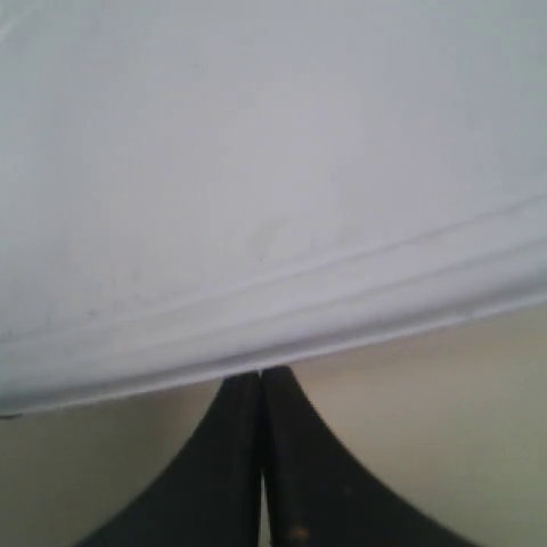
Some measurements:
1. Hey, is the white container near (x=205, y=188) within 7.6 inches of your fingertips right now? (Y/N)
Y
